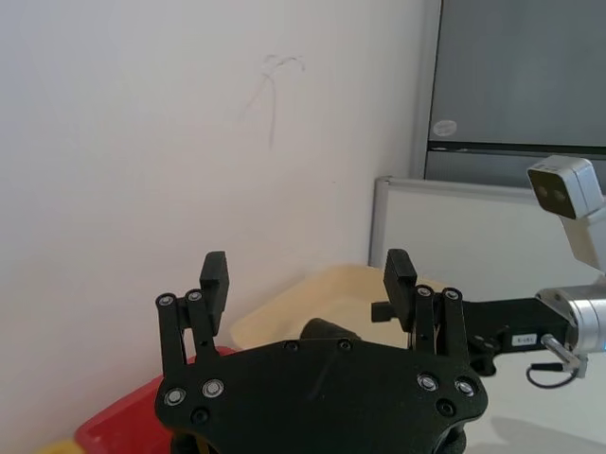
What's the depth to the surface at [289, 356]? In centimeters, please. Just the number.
12.0
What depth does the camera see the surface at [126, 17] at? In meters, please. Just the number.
0.356
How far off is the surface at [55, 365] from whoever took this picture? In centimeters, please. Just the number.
36.3
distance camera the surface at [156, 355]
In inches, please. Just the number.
18.3
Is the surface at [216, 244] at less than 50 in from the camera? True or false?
True.
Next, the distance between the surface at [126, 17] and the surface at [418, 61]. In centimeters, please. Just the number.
79.0
